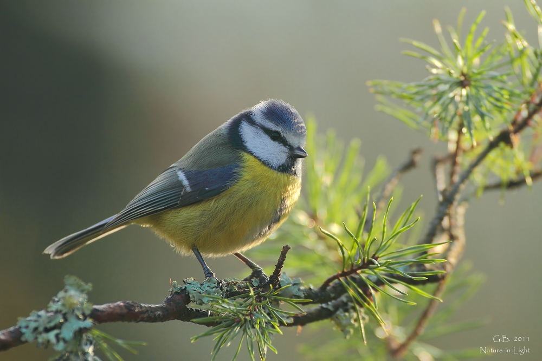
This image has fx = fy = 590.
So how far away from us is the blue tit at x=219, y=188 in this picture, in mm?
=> 210 millimetres from the camera.
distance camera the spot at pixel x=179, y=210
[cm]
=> The depth is 21.9 centimetres.
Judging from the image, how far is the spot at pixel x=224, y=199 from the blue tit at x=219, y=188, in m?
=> 0.006 metres
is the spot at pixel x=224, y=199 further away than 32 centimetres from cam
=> no
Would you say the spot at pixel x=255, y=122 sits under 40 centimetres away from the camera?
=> yes
